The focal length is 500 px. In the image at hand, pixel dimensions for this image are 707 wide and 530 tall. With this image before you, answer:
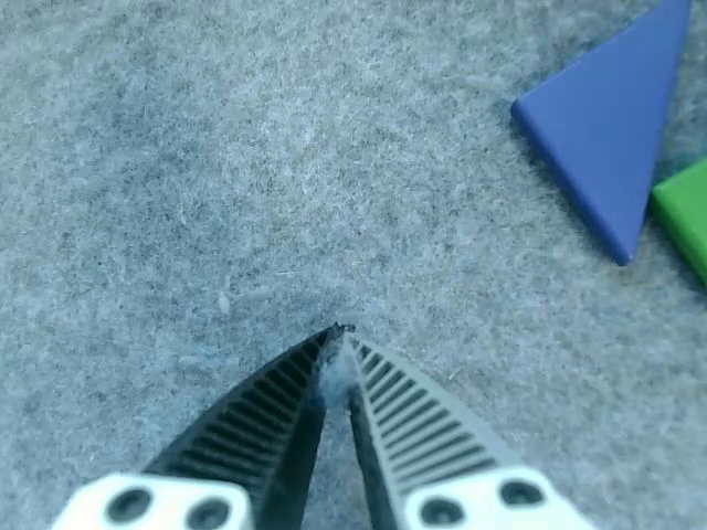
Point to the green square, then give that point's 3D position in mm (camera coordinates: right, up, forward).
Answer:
[690, 210], at (71, 12, 105)

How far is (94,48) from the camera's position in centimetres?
15.7

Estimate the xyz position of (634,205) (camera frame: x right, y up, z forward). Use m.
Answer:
(0.061, 0.013, 0.109)

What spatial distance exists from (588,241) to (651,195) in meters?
0.016

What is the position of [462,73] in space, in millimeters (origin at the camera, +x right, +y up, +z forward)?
(28, 49, 129)

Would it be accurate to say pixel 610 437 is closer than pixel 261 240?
Yes

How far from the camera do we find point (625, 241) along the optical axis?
0.109 meters

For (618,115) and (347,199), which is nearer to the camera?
(618,115)

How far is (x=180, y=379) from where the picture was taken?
0.142 metres

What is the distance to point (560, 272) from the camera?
0.391 ft

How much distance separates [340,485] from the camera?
127mm

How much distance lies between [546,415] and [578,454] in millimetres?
11

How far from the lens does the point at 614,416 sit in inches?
4.49

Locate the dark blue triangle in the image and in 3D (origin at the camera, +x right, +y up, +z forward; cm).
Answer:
(613, 123), at (5.7, 3.2, 11.1)

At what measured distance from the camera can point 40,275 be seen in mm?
156

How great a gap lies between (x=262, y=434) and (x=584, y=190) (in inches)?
3.35

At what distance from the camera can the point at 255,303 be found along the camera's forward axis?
0.138 m

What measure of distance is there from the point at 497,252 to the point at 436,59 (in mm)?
53
